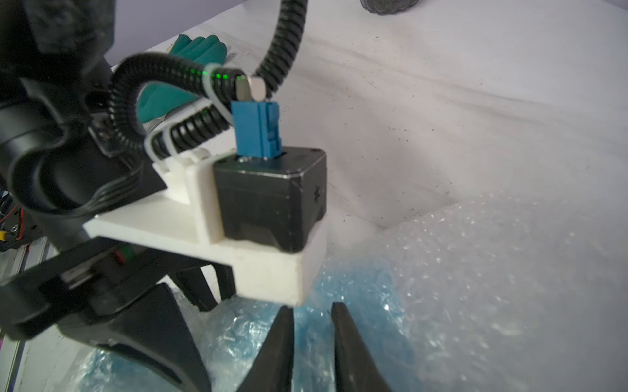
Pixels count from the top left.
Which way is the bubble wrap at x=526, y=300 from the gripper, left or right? right
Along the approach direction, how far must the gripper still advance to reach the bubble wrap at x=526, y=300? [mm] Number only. 44
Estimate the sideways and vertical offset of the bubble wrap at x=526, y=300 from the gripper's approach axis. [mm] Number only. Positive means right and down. 150, 43
